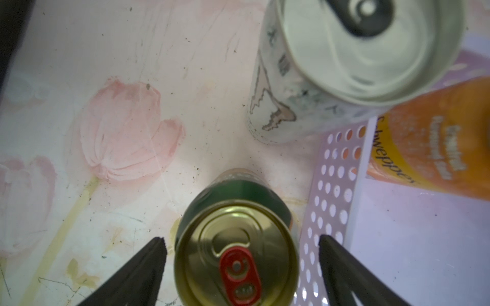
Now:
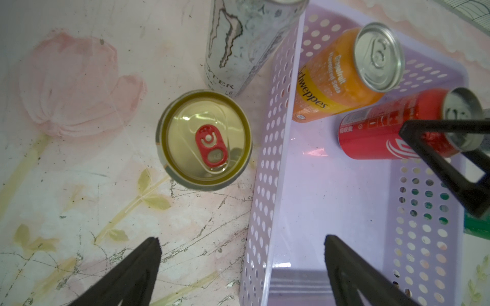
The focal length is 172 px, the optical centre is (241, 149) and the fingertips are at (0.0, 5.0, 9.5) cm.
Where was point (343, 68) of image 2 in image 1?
[463, 149]
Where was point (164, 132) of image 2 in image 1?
[183, 245]
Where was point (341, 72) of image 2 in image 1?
[459, 154]
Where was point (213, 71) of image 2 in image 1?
[255, 126]
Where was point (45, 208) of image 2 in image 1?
[91, 246]
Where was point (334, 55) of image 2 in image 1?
[445, 124]
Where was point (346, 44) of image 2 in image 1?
[476, 111]
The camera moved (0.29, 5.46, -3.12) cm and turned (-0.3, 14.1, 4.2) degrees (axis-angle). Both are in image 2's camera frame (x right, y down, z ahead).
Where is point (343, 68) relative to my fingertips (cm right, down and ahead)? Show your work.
In image 1: (463, 149)
Lens distortion: small, but non-square pixels can throw off triangulation
Estimated depth ~ 14.1 cm
Right of the camera ~ 8.4 cm
Down from the camera ~ -6.2 cm
From the fingertips = (right, down, depth) - fingertips = (8.4, -6.2, 14.1) - (0.0, 5.0, 9.5) = (8.4, -11.2, 4.6) cm
If I closed now, would that point be between the fingertips? no
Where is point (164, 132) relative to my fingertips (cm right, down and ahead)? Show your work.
In image 1: (183, 245)
Lens distortion: small
Without the rotation = (183, 245) rotated by (0.3, -14.1, -4.2) degrees = (139, 261)
Parallax in y = 261 - 132 = 129 px
Pixels from centre = 261 - 149 = 112 px
Depth = (focal length * move down - pixels from centre * move ahead) / parallax = (172 * 5.46 - 112 * (-3.12)) / 129 = (939.12 - (-349.44)) / 129 = 1288.56 / 129 = 10.0 cm
Right of the camera = (x - centre x) * depth / focal length = (164 - 241) * 10.0 / 172 = -4.5 cm
Down from the camera = (y - centre y) * depth / focal length = (132 - 149) * 10.0 / 172 = -1.0 cm
From the fingertips = (right, down, depth) - fingertips = (-4.5, -1.0, 10.0) - (0.0, 5.0, 9.5) = (-4.5, -6.0, 0.5) cm
If I closed now, would that point be between the fingertips? no
